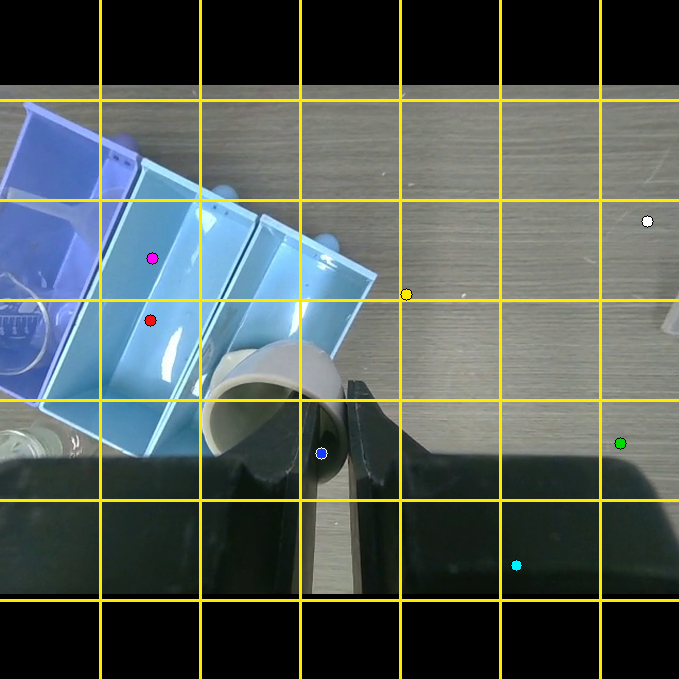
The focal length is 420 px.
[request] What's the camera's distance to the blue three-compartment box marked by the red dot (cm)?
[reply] Approximately 31.8 centimeters
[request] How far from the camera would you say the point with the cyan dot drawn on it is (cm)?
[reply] Approximately 2.9 centimeters
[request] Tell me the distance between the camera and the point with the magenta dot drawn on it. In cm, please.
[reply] Approximately 29.4 centimeters
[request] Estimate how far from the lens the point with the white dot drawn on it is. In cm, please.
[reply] Approximately 30.3 centimeters
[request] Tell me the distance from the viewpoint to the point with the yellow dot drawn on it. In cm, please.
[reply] Approximately 31.3 centimeters
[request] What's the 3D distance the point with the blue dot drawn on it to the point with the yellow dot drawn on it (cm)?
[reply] Approximately 20.5 centimeters
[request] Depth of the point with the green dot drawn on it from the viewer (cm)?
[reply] Approximately 31.7 centimeters
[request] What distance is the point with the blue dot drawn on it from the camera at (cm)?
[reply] Approximately 12.7 centimeters
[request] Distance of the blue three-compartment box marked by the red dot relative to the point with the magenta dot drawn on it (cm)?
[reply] Approximately 5.0 centimeters
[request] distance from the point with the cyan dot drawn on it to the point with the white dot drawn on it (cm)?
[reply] Approximately 36.3 centimeters
